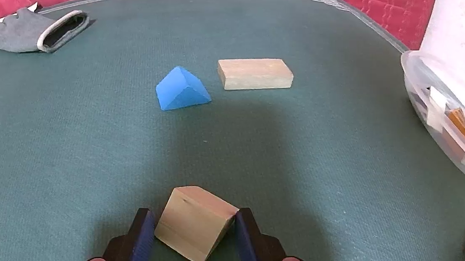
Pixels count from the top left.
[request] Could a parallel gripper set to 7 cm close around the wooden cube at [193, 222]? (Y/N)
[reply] Y
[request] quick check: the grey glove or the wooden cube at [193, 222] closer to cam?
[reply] the wooden cube
